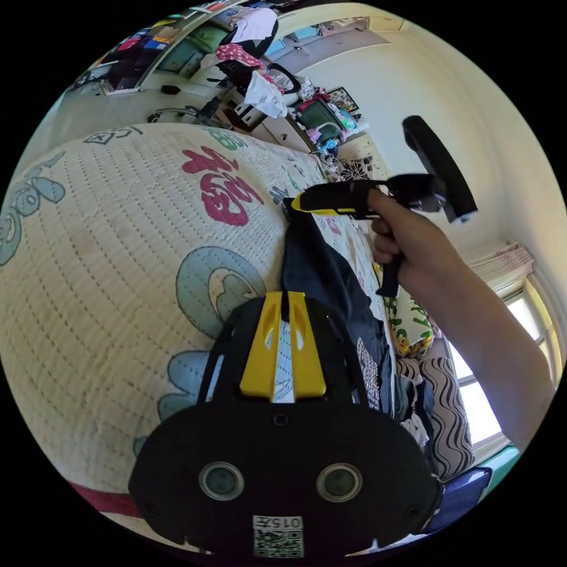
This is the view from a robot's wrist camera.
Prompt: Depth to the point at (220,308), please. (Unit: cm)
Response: 13.0cm

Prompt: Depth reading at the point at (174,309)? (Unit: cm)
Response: 9.9cm

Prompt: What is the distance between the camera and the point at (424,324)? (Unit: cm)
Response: 104.8cm

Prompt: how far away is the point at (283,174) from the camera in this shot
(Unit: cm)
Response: 34.4cm

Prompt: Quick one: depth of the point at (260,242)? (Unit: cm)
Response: 19.9cm

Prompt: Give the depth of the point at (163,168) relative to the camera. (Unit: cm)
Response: 11.1cm

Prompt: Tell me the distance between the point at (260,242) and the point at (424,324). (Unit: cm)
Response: 148.5cm

